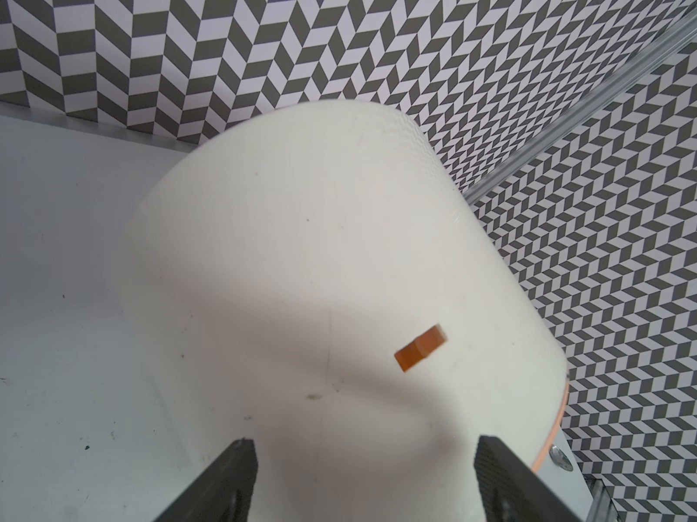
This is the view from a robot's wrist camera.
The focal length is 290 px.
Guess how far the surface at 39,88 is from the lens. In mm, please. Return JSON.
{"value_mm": 279}
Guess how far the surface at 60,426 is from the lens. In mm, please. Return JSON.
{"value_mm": 203}
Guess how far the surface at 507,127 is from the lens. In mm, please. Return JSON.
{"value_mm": 618}
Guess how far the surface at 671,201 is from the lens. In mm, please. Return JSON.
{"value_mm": 553}
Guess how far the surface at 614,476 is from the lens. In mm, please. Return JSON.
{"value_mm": 624}
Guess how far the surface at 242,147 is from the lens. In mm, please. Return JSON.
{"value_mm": 121}
